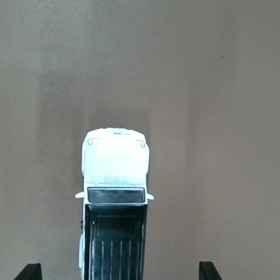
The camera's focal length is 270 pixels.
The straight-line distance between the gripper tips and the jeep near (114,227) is 3.0 cm.
